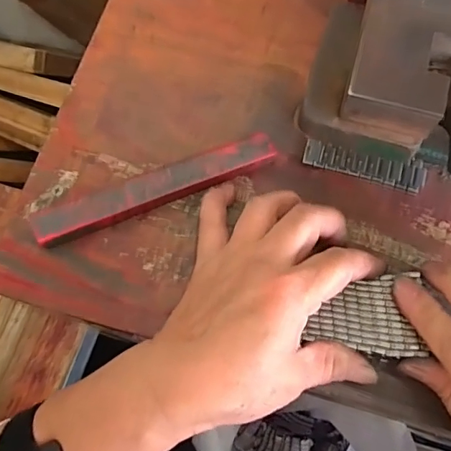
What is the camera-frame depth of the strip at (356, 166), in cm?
30.1
